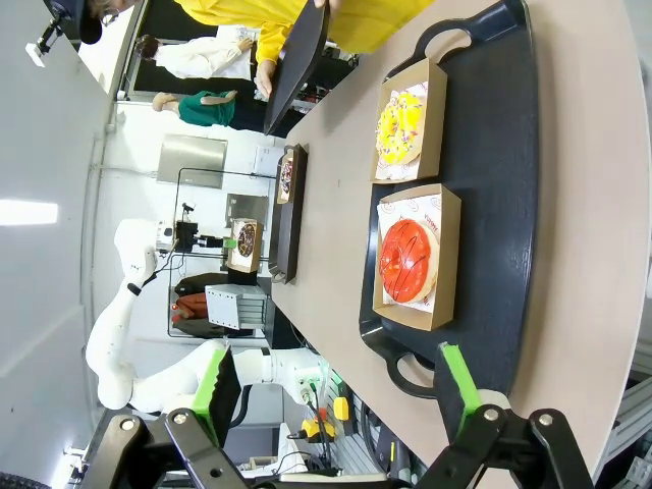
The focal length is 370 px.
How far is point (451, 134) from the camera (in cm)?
38.1
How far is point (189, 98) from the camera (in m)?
2.715
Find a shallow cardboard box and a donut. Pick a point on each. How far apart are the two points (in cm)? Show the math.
Shallow cardboard box: pixel (420, 320), depth ~ 37.0 cm
Donut: pixel (409, 265), depth ~ 38.9 cm
Gap in the image plane ~ 5.7 cm
Depth gap = 38.9 - 37.0 = 1.9 cm
Distance = sqrt(gap in the image plane**2 + depth gap**2) = sqrt(5.7**2 + 1.9**2) = 6.0 cm
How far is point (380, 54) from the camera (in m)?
0.581
